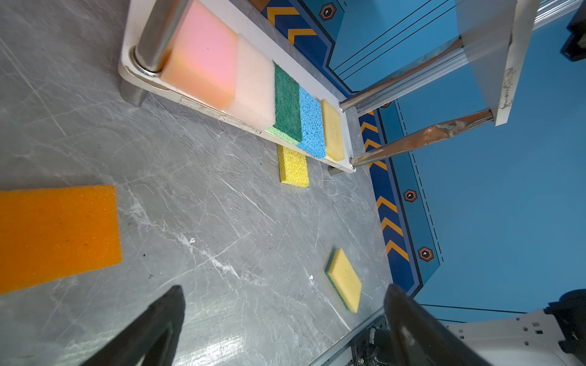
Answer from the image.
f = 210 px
- closer one (the orange sponge at (57, 234), the point at (460, 205)): orange sponge at (57, 234)
- the slanted yellow sponge at (345, 278) distance to camera (inches): 17.9
- greater camera distance (the point at (61, 185), the point at (191, 273)): point at (191, 273)
- distance from the orange sponge at (57, 234) to the point at (365, 28) (inches): 30.8
- the point at (365, 28) range from camera (inches): 24.5
- the slanted yellow sponge at (345, 278) / the point at (460, 205) distance (inches): 20.4
